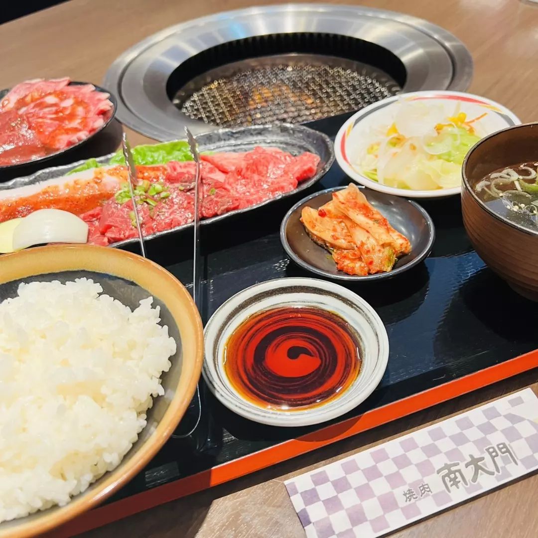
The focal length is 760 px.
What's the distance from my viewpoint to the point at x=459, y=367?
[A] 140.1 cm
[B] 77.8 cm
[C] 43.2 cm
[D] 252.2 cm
[C] 43.2 cm

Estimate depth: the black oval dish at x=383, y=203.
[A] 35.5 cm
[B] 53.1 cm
[B] 53.1 cm

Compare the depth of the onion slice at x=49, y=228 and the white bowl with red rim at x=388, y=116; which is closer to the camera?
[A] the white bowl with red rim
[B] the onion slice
[B] the onion slice

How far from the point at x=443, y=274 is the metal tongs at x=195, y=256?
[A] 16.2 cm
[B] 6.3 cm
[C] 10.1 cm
[A] 16.2 cm

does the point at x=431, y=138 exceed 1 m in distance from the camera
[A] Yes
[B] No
[B] No

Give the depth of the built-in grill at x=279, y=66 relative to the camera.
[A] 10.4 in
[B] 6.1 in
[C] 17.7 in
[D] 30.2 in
[D] 30.2 in

